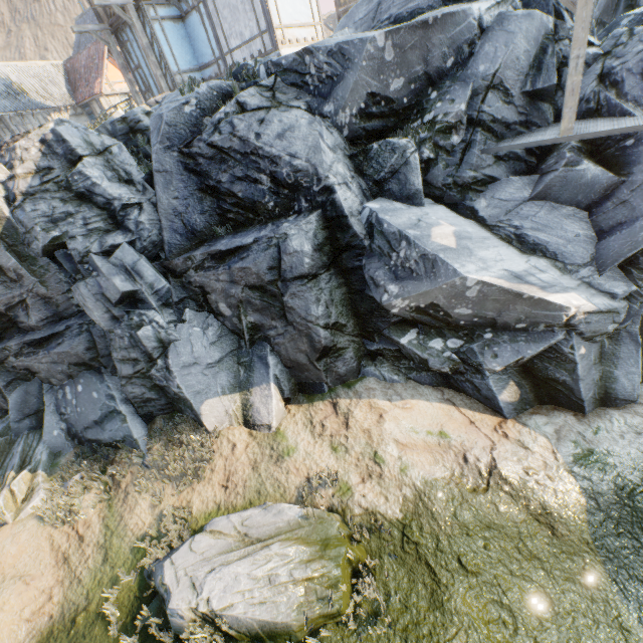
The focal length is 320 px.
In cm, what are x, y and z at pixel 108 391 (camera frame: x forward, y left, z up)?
(915, 608, -199)

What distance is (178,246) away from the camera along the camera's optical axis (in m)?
8.81

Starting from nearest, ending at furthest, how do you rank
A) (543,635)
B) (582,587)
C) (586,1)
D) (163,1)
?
1. (543,635)
2. (582,587)
3. (586,1)
4. (163,1)

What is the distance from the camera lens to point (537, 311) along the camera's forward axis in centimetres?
756

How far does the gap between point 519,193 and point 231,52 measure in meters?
12.5

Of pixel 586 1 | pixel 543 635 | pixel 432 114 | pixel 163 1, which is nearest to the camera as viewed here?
pixel 543 635

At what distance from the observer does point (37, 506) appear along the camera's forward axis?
8.04 metres

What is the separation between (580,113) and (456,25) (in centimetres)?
398

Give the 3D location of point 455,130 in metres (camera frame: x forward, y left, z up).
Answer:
(8.42, -3.51, 5.01)

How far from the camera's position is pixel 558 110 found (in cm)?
883

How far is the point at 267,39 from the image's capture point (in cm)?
1189

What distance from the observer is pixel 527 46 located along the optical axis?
7922mm

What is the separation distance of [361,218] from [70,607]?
10.5 metres

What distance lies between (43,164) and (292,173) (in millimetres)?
6446

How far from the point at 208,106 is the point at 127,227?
383cm

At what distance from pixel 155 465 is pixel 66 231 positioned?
20.8 ft

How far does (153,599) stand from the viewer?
6312 mm

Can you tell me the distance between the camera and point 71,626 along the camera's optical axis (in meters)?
6.26

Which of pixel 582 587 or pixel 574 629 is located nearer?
pixel 574 629

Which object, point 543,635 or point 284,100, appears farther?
point 284,100

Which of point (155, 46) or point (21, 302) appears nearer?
point (21, 302)

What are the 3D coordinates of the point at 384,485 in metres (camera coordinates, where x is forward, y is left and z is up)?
(7.13, -1.39, -3.64)

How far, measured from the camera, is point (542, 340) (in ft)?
26.1
